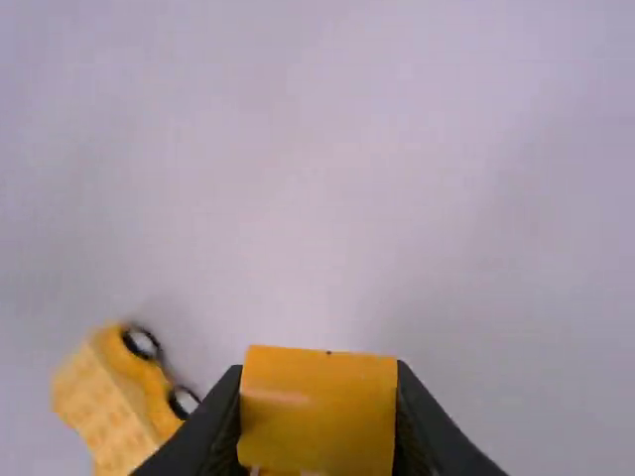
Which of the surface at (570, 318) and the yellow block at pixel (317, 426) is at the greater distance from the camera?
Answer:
The surface at (570, 318) is more distant.
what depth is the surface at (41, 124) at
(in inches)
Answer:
12.3 in, roughly.
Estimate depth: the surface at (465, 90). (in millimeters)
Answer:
It's about 247 mm away.
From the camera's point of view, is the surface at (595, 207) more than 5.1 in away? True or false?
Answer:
True
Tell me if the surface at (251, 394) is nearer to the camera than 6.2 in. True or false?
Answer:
True
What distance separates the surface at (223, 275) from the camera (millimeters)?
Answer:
The camera is 253 mm from the surface at (223, 275).
